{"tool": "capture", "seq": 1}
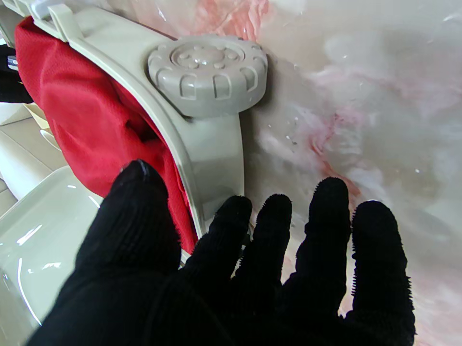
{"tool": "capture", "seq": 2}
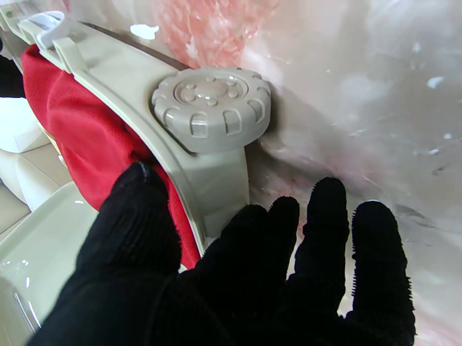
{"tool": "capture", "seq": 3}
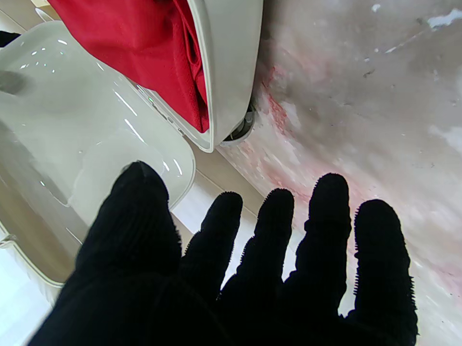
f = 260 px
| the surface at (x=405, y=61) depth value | 5.1 inches |
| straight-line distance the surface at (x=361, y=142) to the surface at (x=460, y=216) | 2.8 inches |
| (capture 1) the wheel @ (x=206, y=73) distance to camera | 4.6 inches |
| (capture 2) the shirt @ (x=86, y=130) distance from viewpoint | 6.1 inches |
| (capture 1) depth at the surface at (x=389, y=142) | 4.8 inches |
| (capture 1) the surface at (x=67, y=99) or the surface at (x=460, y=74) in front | the surface at (x=460, y=74) |
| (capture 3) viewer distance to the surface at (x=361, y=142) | 7.3 inches |
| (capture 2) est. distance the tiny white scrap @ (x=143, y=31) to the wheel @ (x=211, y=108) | 4.8 inches |
